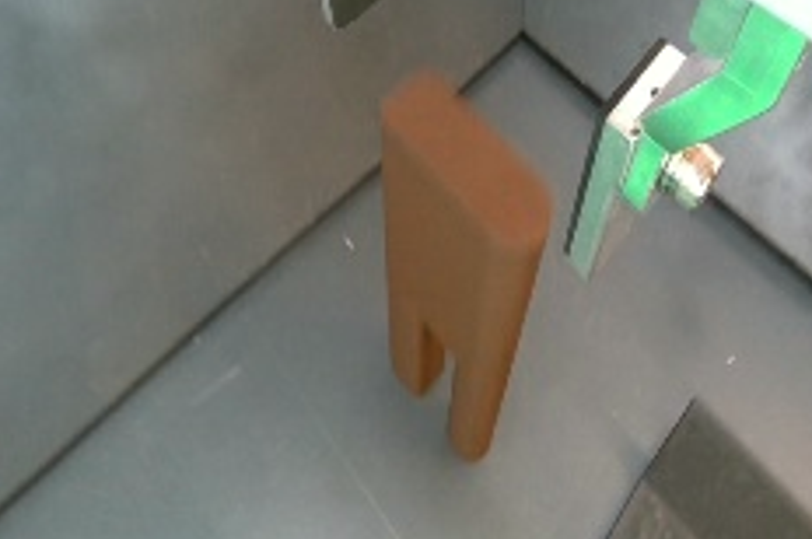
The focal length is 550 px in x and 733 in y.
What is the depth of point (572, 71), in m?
0.396
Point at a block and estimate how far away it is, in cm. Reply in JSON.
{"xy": [467, 222], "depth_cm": 16.4}
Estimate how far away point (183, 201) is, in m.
0.293
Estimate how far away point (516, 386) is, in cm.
29.9
